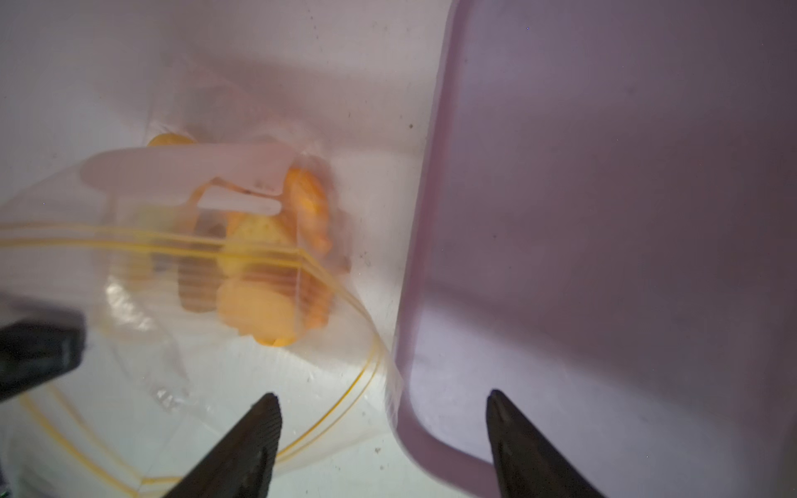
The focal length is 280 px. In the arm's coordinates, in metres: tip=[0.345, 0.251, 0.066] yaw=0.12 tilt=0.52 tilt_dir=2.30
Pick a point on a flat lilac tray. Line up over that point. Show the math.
Flat lilac tray: at (603, 215)
Spot straight below the gripper: (421, 347)
Error right in the image ≈ 0.077 m
Error up in the image ≈ 0.063 m
Image right, in the arm's axes = (cos(yaw), sin(yaw)) = (cos(0.12), sin(0.12)) = (0.993, 0.120)
Image up, in the arm's axes = (-sin(yaw), cos(yaw)) = (-0.120, 0.993)
Move = error right · image right + error up · image up = 0.077 · (0.993, 0.120) + 0.063 · (-0.120, 0.993) = (0.069, 0.072) m
Goal = tip + move = (0.345, 0.251) + (0.069, 0.072) = (0.414, 0.323) m
Distance to move = √(0.069² + 0.072²) = 0.100 m
Lined up before the move (within 0.02 m)? 0.100 ≥ 0.02, so no
